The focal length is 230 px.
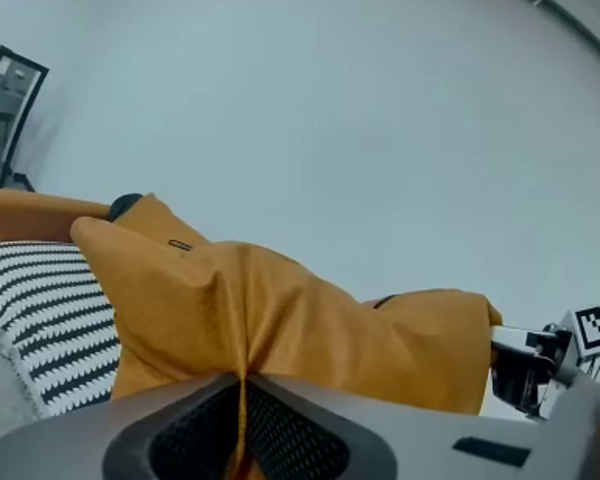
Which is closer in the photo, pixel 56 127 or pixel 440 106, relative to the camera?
pixel 440 106

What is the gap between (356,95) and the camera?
872mm

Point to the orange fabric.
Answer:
(254, 315)

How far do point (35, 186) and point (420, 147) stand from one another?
262.5cm

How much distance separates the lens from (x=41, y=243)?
54.7cm

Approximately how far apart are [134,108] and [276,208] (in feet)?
3.417

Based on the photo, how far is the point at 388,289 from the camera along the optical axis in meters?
0.833

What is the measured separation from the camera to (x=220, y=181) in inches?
36.82

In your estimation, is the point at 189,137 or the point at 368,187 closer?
the point at 368,187

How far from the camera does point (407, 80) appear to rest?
0.845 m

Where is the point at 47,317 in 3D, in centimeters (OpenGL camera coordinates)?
(-66.4, -20.5, -38.2)

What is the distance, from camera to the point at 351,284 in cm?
85.1

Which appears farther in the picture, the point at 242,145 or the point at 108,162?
the point at 108,162

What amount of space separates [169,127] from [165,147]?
11.0 cm

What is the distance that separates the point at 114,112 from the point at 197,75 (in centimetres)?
60.7

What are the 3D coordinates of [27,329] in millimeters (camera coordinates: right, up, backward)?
(-660, -220, -311)

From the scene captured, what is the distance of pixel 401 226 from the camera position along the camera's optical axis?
83.6 centimetres

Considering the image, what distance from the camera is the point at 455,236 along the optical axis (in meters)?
0.807
